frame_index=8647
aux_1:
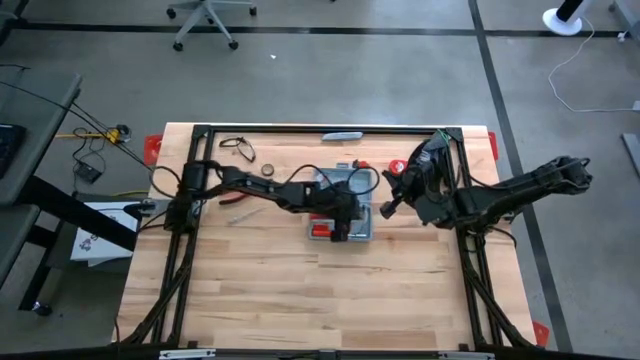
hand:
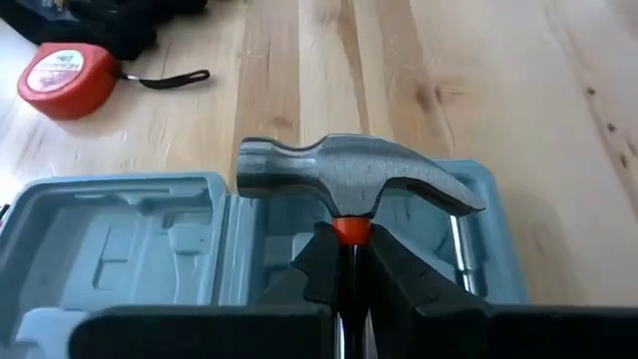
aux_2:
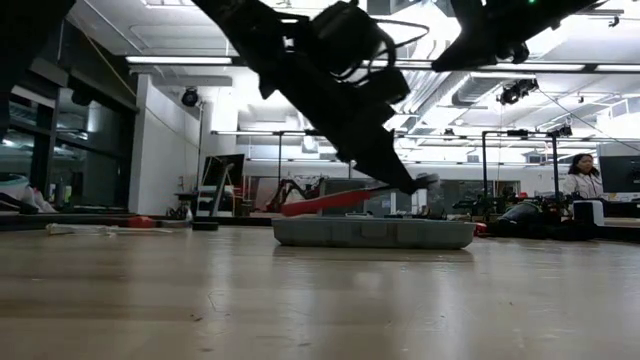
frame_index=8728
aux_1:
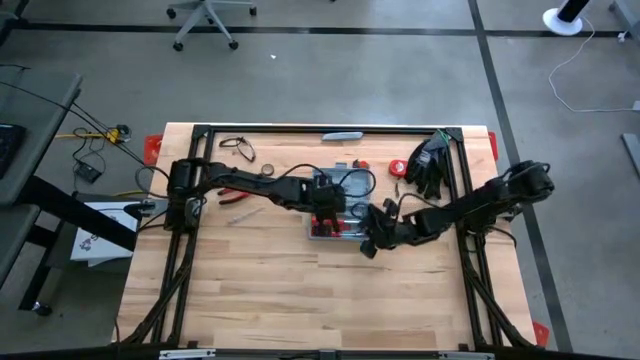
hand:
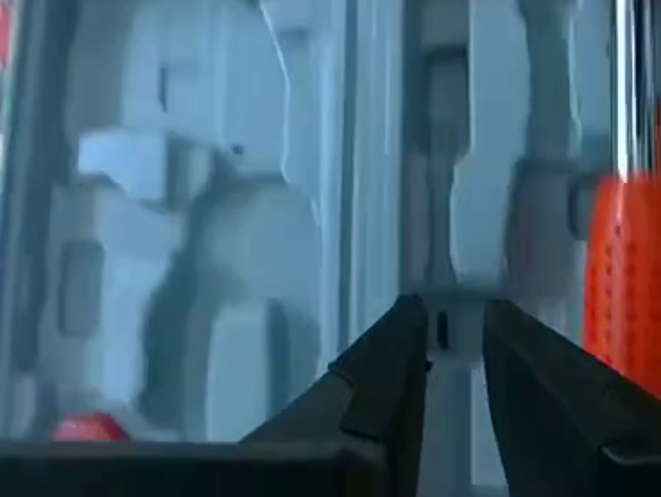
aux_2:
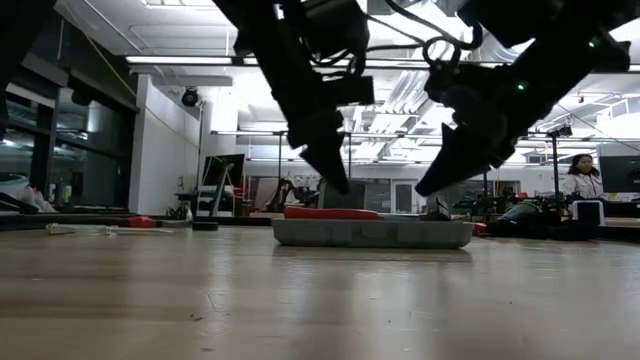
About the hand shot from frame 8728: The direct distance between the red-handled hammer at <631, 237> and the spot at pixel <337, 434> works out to 10 cm.
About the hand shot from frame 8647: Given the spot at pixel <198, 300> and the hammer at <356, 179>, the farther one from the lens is the spot at pixel <198, 300>.
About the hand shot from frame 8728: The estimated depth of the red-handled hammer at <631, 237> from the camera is 13 cm.
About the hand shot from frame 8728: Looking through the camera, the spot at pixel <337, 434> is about 6 cm away.
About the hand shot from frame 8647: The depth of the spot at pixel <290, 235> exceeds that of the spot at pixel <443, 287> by 11 cm.
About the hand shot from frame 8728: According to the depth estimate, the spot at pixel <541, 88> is 15 cm from the camera.
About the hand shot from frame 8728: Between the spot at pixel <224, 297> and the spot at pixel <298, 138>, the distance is 6 cm.
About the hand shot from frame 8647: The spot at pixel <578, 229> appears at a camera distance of 16 cm.
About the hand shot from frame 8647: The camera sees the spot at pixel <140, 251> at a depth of 18 cm.
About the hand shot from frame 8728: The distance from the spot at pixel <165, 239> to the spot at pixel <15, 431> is 7 cm.
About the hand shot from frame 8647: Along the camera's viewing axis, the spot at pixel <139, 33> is 25 cm out.
